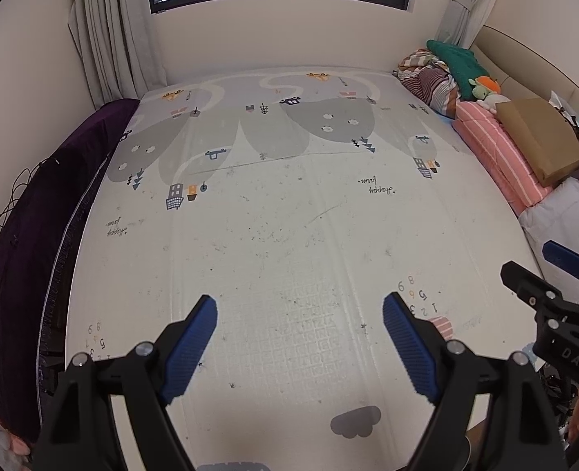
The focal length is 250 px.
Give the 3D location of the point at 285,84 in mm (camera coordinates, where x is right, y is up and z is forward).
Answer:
(-24, 741, 1077)

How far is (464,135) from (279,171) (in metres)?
0.90

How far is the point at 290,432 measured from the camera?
0.38 m

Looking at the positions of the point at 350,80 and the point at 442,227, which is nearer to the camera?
the point at 442,227

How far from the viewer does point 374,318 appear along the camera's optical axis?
1.662 feet

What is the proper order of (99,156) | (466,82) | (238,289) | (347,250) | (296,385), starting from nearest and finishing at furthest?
(296,385) → (238,289) → (347,250) → (99,156) → (466,82)

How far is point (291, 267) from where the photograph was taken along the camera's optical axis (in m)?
0.57

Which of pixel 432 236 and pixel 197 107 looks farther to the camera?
pixel 197 107

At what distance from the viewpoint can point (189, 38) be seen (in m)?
0.97

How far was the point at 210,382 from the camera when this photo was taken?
42.8cm

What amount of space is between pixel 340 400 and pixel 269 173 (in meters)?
0.62

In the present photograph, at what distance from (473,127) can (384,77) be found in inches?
26.77

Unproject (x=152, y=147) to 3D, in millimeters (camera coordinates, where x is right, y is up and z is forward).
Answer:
(-528, 334, 816)

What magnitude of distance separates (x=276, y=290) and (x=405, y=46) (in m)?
1.59

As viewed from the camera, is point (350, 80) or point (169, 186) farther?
point (350, 80)

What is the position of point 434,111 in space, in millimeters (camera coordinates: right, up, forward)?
(752, 651, 1036)

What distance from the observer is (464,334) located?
1.549 feet

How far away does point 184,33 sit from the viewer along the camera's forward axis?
933 mm

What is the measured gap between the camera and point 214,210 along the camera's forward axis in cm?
64.9

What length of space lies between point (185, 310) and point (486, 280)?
2.593ft

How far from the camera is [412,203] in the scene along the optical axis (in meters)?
0.68

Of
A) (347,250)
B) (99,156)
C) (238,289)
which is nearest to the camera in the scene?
(238,289)

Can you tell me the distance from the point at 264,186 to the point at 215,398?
54.8cm
